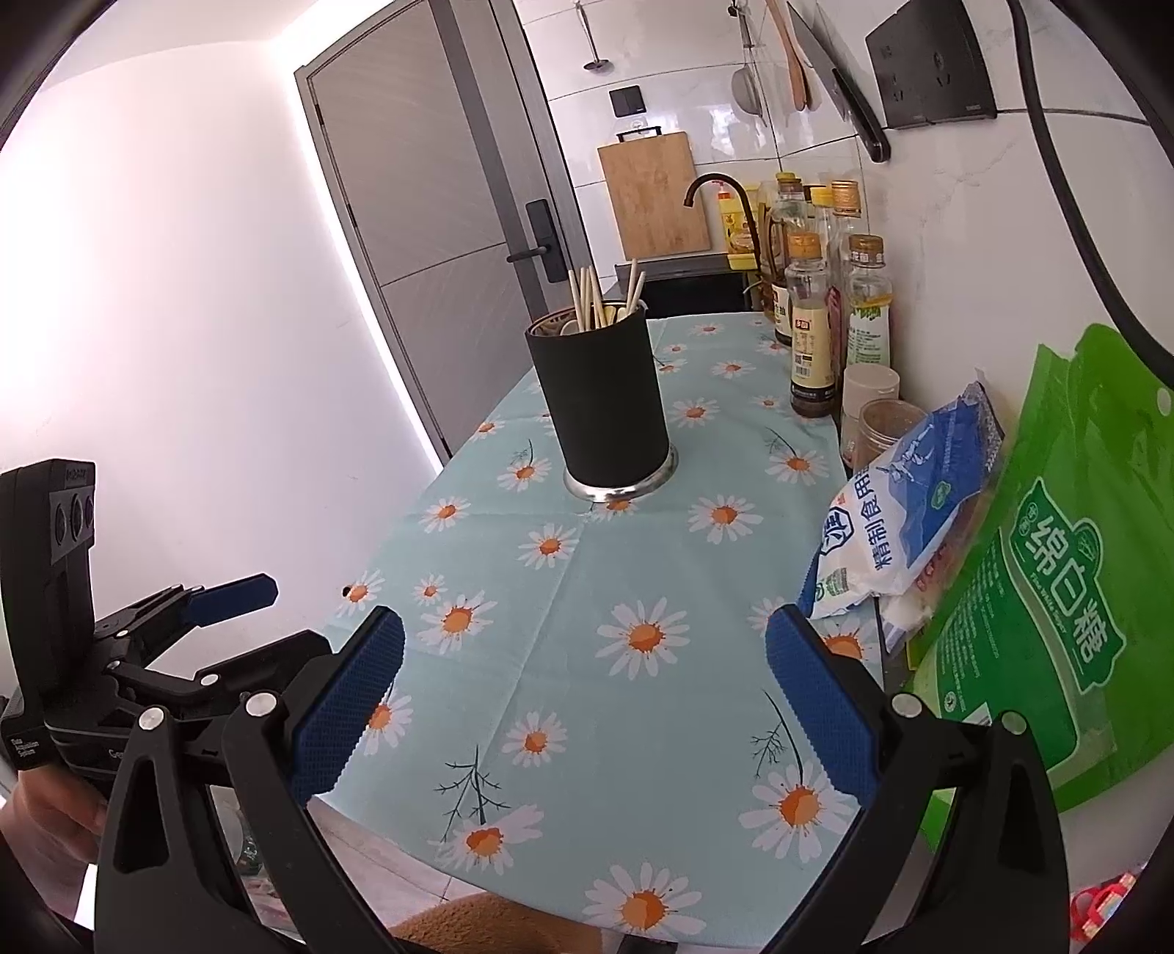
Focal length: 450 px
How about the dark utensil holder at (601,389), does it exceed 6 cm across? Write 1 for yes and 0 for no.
1
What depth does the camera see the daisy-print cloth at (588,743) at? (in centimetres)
It's roughly 24.6 cm from the lens.
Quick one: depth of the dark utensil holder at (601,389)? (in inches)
Somewhere near 14.6 in.
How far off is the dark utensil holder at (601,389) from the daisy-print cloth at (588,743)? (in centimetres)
Around 27.1 cm, point to point.
